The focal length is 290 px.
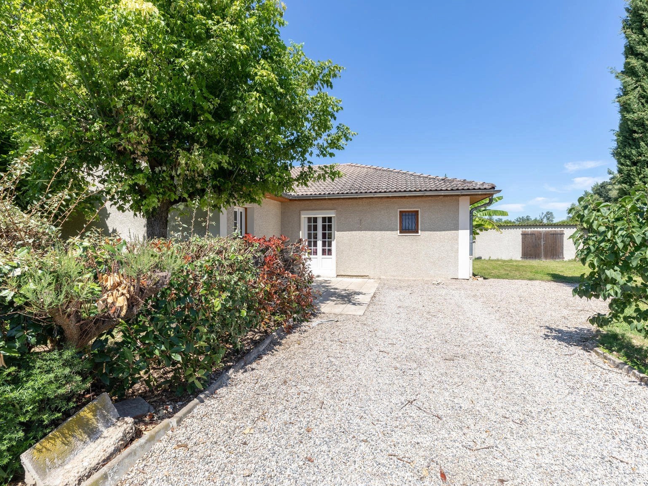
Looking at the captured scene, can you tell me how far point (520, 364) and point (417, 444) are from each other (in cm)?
265

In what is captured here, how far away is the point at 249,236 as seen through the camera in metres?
5.15

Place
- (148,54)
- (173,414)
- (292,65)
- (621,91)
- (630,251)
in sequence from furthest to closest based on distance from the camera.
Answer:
(621,91)
(292,65)
(148,54)
(630,251)
(173,414)

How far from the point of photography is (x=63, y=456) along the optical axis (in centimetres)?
207

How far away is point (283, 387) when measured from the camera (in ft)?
11.8

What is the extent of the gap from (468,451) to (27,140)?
777cm

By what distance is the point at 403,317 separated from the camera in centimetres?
684

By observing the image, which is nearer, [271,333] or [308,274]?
[271,333]

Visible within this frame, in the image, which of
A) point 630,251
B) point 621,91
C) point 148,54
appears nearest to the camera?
point 630,251

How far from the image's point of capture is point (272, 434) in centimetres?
274

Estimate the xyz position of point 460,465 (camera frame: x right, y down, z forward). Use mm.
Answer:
(1098, 1793, 2396)

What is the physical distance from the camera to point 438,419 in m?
3.02

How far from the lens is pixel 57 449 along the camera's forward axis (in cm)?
207

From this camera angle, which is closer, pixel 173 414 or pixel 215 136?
pixel 173 414

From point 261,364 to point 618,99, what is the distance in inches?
514

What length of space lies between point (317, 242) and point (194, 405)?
10.4m

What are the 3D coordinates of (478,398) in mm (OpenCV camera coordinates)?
(1779, 1787, 3442)

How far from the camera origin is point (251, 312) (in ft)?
14.3

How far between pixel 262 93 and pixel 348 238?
7.73 meters

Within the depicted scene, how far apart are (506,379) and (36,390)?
4848 millimetres

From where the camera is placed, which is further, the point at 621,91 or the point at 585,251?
the point at 621,91

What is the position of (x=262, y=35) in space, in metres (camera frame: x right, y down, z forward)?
(-1.31, -4.40, 6.19)

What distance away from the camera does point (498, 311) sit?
7.42 meters
